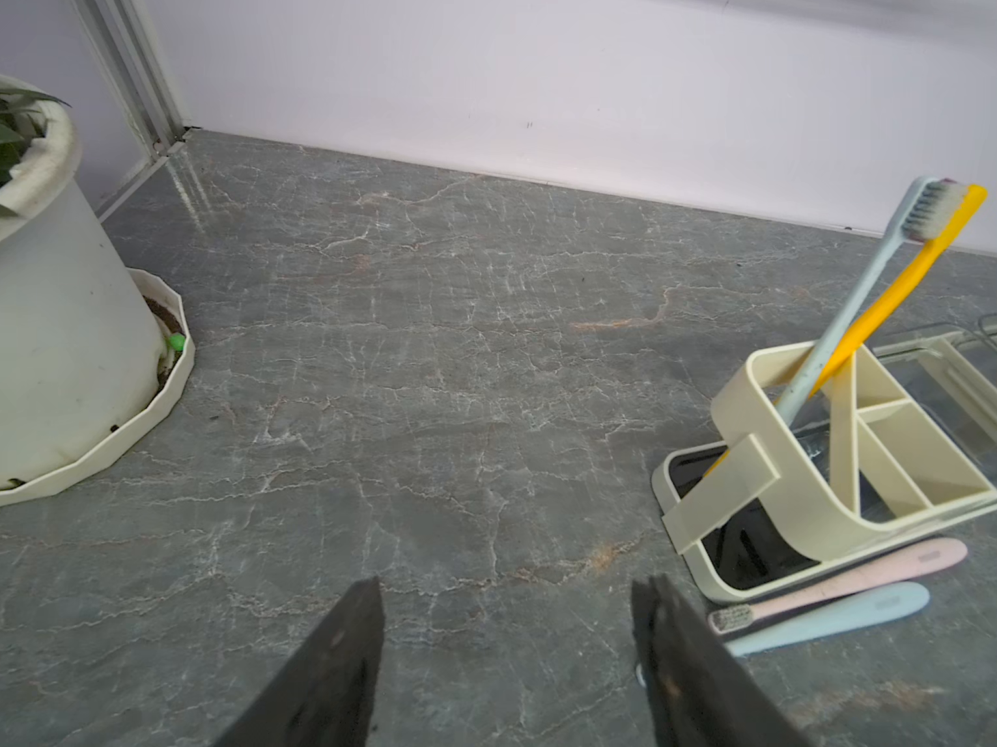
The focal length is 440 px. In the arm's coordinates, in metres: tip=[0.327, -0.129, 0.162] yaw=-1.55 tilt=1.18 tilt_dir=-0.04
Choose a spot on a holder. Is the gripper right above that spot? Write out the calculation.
Holder: pixel (744, 384)
Where the gripper would land: (458, 690)
Error right in the picture ~ 0.114 m
Error up in the picture ~ 0.095 m
Picture right, in the arm's axes = (cos(yaw), sin(yaw)) = (cos(-1.55), sin(-1.55)) = (0.021, -1.000)
Picture up, in the arm's axes = (-sin(yaw), cos(yaw)) = (1.000, 0.021)
Move = error right * picture right + error up * picture up = 0.114 * (0.021, -1.000) + 0.095 * (1.000, 0.021) = (0.097, -0.112) m
Target = tip + move = (0.327, -0.129) + (0.097, -0.112) = (0.424, -0.241) m
Distance to move = sqrt(0.097**2 + (-0.112)**2) = 0.148 m
Lined up (within 0.02 m)? 0.148 >= 0.02, so no
